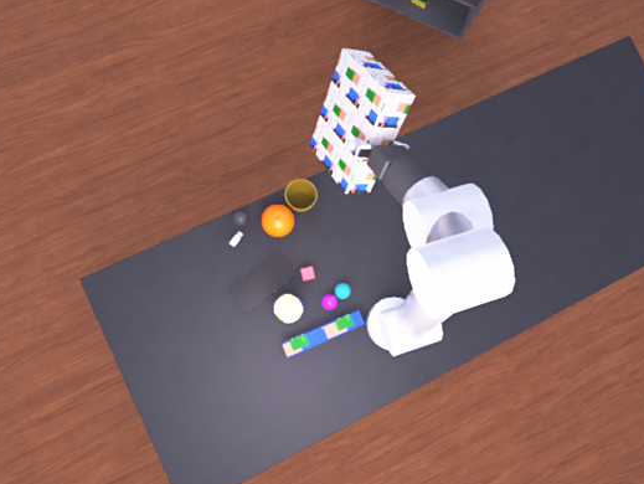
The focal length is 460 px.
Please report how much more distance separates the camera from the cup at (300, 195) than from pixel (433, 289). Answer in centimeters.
61.7

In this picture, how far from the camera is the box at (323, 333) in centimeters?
110.9

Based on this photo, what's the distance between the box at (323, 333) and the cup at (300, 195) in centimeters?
35.7

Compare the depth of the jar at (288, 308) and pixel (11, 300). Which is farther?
pixel (11, 300)

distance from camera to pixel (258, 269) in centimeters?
115.5

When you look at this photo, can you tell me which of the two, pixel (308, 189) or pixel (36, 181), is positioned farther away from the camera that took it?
pixel (36, 181)

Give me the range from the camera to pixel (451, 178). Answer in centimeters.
123.1

